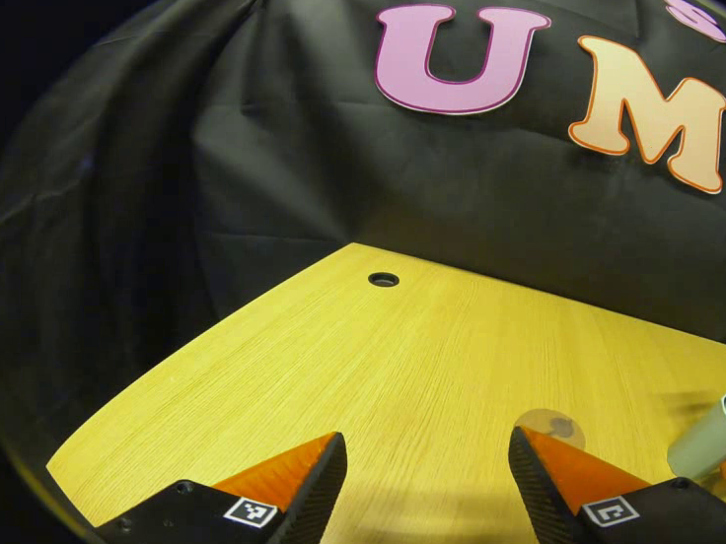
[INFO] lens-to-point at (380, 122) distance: 54.1cm
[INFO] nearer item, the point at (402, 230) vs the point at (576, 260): the point at (576, 260)
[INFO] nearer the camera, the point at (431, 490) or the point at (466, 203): the point at (431, 490)
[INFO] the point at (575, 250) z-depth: 49.1cm
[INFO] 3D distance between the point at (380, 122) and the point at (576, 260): 48.0cm
